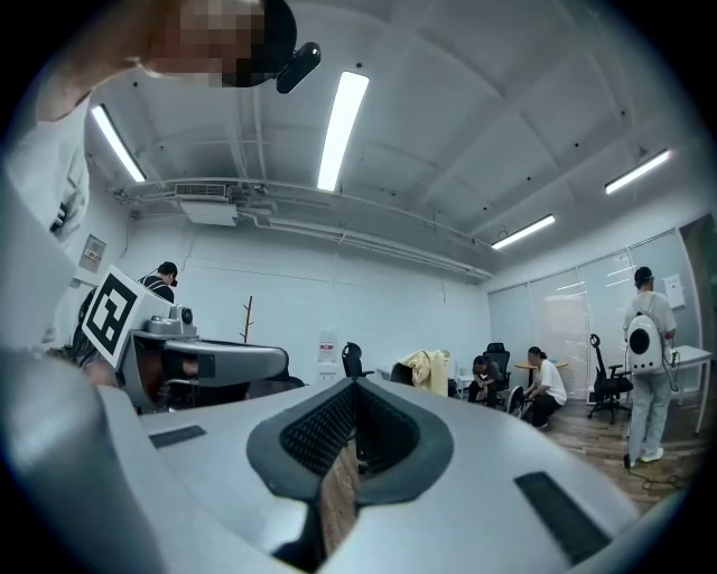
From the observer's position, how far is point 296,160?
1948mm

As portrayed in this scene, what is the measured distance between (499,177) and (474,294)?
2.684 meters

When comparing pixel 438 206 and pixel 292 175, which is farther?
pixel 438 206

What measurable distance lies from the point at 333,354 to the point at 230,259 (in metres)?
2.180

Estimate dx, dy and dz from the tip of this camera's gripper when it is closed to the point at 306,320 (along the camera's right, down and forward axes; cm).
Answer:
(-77.0, 35.3, 234.9)

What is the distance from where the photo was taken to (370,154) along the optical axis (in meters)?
2.012

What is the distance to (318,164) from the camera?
2.033 meters

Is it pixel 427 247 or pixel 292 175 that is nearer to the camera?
pixel 292 175

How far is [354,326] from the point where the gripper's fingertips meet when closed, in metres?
2.608

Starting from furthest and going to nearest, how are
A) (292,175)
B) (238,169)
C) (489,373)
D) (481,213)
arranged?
(481,213), (292,175), (489,373), (238,169)

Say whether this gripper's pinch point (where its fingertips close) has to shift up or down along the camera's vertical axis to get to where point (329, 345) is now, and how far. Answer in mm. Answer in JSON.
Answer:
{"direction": "down", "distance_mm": 703}

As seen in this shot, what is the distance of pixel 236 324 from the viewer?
6.919 feet

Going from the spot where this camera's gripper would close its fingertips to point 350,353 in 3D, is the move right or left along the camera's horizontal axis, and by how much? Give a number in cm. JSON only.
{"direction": "left", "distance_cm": 8.4}

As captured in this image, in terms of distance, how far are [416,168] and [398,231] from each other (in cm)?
124.6

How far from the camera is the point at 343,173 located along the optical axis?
2321mm

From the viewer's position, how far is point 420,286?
3286 millimetres

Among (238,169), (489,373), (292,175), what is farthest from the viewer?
(292,175)

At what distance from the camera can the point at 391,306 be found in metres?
2.965

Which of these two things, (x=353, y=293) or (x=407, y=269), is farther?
(x=407, y=269)

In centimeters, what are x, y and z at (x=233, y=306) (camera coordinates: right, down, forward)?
(-182.3, 19.9, 215.0)

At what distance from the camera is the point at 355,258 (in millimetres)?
2968

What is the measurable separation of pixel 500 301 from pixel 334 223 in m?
3.944

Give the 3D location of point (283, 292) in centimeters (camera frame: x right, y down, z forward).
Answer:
(-112.7, -1.3, 244.5)

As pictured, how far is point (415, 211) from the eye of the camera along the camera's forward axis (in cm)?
297.0

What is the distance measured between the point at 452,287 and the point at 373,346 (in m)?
2.301

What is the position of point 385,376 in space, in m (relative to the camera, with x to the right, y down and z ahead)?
(0.415, 1.259, 2.403)

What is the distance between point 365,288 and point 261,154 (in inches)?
98.46
